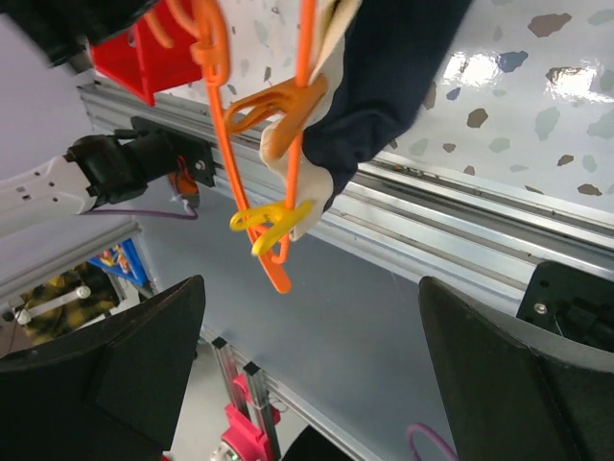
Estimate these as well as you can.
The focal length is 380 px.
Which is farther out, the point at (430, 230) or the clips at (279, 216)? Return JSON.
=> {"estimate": "point at (430, 230)"}
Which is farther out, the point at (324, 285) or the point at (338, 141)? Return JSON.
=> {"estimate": "point at (324, 285)"}
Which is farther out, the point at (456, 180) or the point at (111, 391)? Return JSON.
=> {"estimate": "point at (456, 180)"}
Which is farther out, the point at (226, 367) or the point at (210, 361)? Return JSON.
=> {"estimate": "point at (210, 361)"}
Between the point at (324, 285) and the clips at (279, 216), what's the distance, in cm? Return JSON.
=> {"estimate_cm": 25}
